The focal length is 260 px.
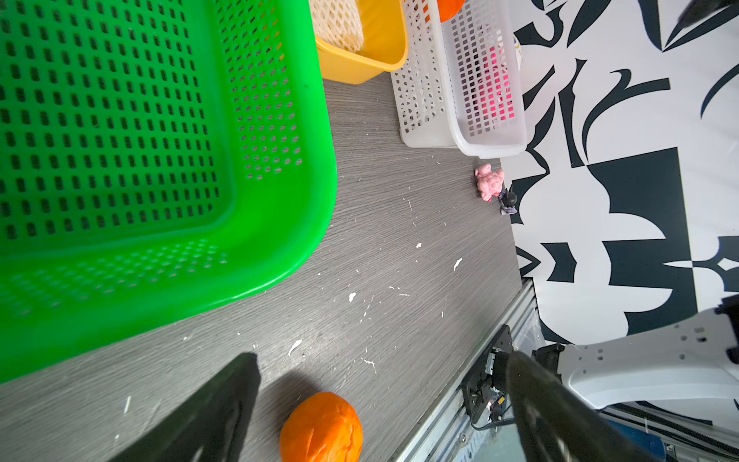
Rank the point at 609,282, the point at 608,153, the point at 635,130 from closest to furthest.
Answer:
the point at 635,130, the point at 608,153, the point at 609,282

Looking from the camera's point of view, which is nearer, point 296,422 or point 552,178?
point 296,422

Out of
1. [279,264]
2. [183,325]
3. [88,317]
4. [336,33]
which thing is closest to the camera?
[88,317]

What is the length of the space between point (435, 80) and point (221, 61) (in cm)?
20.6

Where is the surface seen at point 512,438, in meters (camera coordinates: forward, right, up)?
(0.527, 0.278, -0.414)

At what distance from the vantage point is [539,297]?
27.70 inches

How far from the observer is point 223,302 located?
0.396ft

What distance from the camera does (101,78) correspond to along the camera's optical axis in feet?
0.54

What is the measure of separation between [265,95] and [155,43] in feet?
0.29

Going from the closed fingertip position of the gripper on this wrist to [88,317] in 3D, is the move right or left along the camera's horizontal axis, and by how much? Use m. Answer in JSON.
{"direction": "left", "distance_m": 0.103}

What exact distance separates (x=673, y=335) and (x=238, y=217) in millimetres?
456

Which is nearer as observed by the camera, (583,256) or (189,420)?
(189,420)

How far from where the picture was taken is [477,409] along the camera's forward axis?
425 mm

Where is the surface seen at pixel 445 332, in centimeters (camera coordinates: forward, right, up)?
(41.1, 11.0, -16.4)

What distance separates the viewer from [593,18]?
52.3cm

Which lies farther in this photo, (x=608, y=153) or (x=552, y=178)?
(x=552, y=178)

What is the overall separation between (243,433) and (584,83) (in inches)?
29.97

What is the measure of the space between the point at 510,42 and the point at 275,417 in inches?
23.53

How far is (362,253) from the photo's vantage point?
30.7 centimetres

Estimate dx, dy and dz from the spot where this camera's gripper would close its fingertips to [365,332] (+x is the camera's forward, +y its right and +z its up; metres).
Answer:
(0.204, -0.013, -0.068)

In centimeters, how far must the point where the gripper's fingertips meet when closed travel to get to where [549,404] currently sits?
5.4

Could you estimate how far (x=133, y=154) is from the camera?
172 millimetres

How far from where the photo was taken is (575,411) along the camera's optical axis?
66mm

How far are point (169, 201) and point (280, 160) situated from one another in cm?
8.4

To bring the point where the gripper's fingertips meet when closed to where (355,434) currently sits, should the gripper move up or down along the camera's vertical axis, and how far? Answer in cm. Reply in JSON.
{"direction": "down", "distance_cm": 11.1}

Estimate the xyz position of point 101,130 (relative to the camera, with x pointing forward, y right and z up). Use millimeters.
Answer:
(162, -173, 54)

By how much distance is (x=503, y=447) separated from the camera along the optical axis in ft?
1.63
